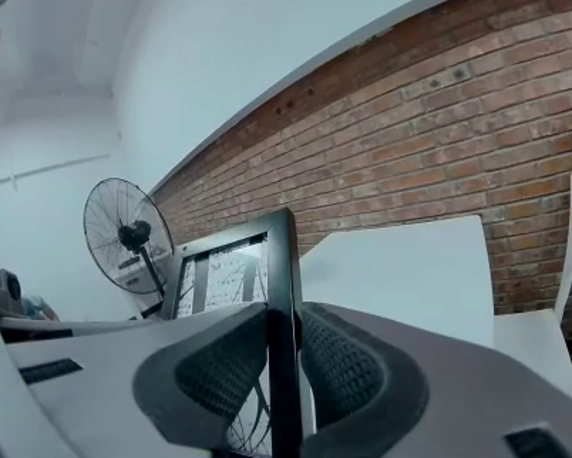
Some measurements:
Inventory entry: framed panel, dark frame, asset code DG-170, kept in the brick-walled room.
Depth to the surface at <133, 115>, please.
~1.77 m
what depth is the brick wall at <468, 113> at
~0.48 m
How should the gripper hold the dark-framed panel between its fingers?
Gently by its frame, keeping it steady.
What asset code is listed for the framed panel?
DG-170
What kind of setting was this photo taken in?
It is an indoor room with white upper walls and exposed brickwork.
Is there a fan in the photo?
Yes, there is a fan.
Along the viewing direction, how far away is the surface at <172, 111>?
~1.23 m
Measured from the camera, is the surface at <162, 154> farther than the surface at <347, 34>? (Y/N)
Y
